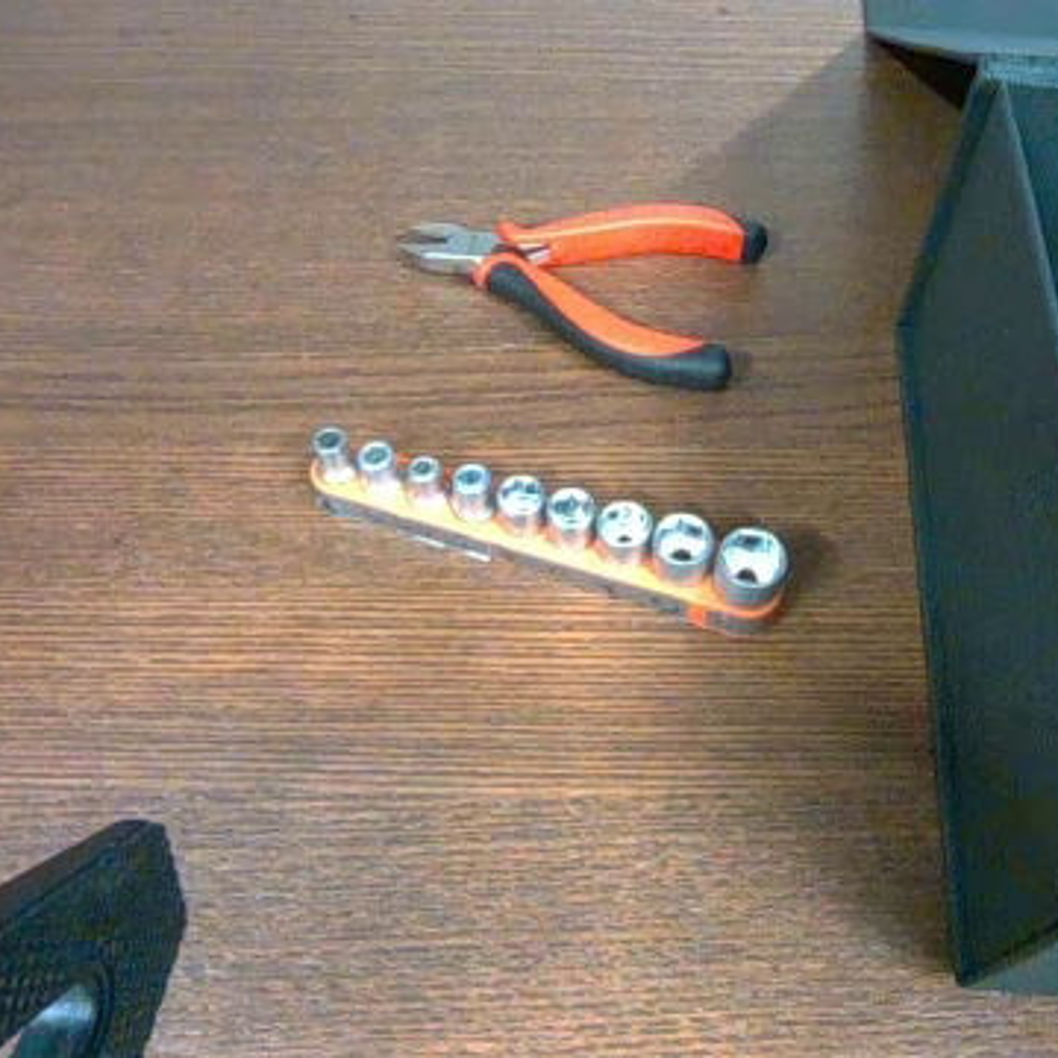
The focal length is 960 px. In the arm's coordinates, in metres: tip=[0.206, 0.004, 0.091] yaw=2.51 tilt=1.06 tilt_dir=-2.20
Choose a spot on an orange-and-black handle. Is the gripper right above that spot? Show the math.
Orange-and-black handle: pixel (648, 354)
Spot straight below the gripper: (622, 1018)
Gap right in the picture ≈ 0.004 m
Gap up in the picture ≈ 0.163 m
Picture right, in the arm's axes = (cos(yaw), sin(yaw)) = (cos(2.51), sin(2.51)) = (-0.807, 0.590)
Picture up, in the arm's axes = (-sin(yaw), cos(yaw)) = (-0.590, -0.807)
Move = gap right × picture right + gap up × picture up = 0.004 × (-0.807, 0.590) + 0.163 × (-0.590, -0.807) = (-0.099, -0.129) m
New position = tip + move = (0.206, 0.004) + (-0.099, -0.129) = (0.107, -0.125) m
Distance to move = √((-0.099)² + (-0.129)²) = 0.163 m
Lined up (within 0.02 m)? 0.163 ≥ 0.02, so no
